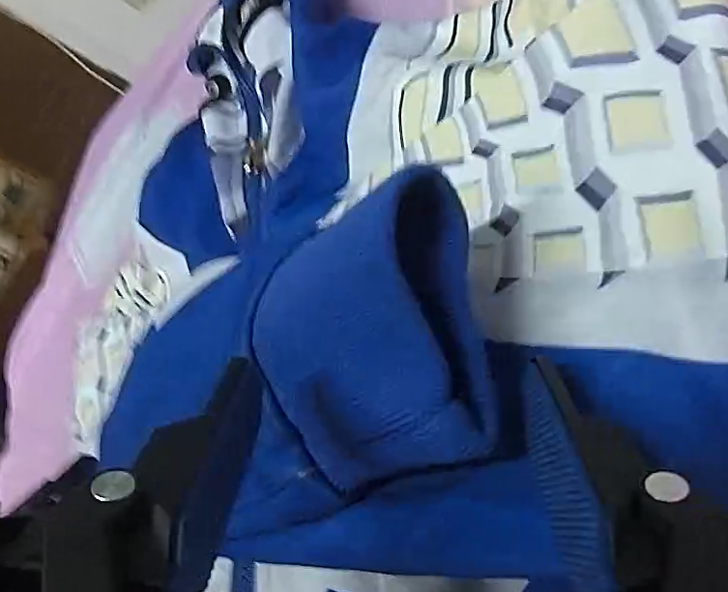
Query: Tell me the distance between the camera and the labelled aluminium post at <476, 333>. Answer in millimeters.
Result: Not in frame
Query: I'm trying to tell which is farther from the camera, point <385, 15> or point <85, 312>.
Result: point <85, 312>
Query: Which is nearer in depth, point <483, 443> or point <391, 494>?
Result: point <483, 443>
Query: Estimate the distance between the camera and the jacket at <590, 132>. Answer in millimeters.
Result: 132
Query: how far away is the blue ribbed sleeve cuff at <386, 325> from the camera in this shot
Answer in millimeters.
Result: 113
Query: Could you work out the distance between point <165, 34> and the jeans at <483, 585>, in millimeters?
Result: Not found
